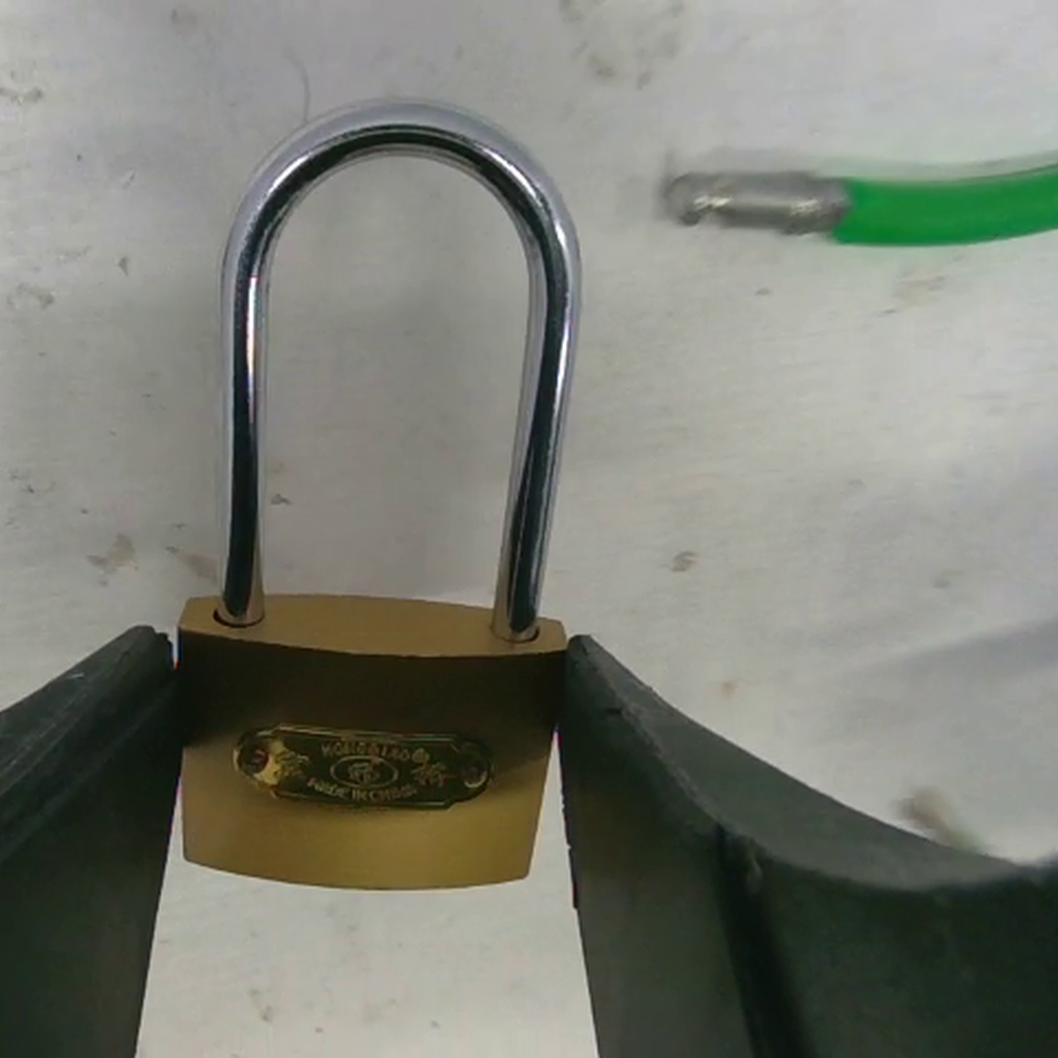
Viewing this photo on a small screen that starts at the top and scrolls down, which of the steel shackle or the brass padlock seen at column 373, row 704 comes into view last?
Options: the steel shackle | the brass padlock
the brass padlock
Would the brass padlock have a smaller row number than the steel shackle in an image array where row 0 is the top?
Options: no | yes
no
